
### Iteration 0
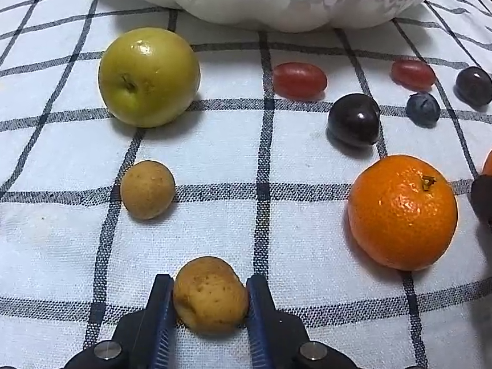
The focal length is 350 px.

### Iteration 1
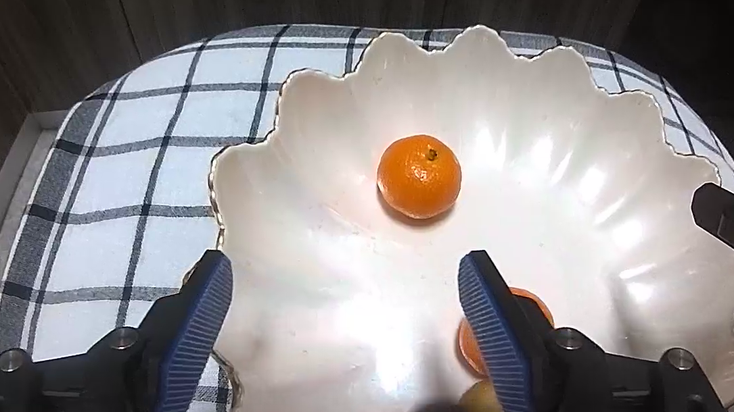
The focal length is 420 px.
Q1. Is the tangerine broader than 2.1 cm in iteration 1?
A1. Yes

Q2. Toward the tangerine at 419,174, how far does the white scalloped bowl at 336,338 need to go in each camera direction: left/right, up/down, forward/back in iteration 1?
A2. 4.2 cm right, 7.8 cm up and 2.5 cm forward

